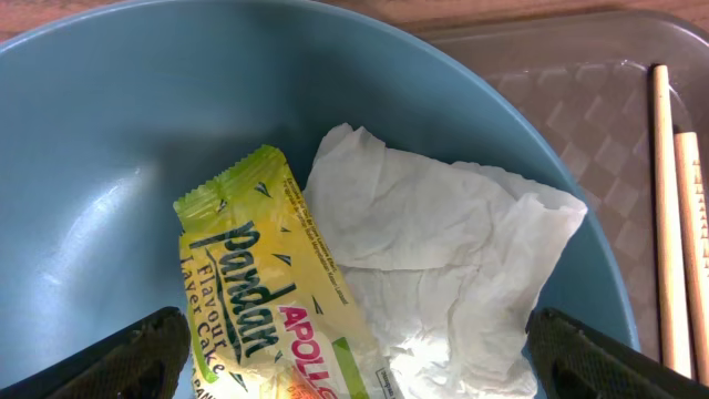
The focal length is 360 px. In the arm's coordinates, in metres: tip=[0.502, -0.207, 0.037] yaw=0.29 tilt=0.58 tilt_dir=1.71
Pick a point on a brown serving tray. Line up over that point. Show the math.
Brown serving tray: at (565, 64)
Spot straight below the gripper: (351, 321)
Error right in the image ≈ 0.091 m
Error up in the image ≈ 0.097 m
Image right, in the arm's axes = (cos(yaw), sin(yaw)) = (cos(0.29), sin(0.29)) = (0.958, 0.286)
Image up, in the arm's axes = (-sin(yaw), cos(yaw)) = (-0.286, 0.958)
Move = error right · image right + error up · image up = 0.091 · (0.958, 0.286) + 0.097 · (-0.286, 0.958) = (0.059, 0.119) m
Goal = tip + move = (0.502, -0.207) + (0.059, 0.119) = (0.561, -0.088) m
Length of the move = √(0.059² + 0.119²) = 0.133 m
Lined up before the move (within 0.02 m)? 0.133 ≥ 0.02, so no
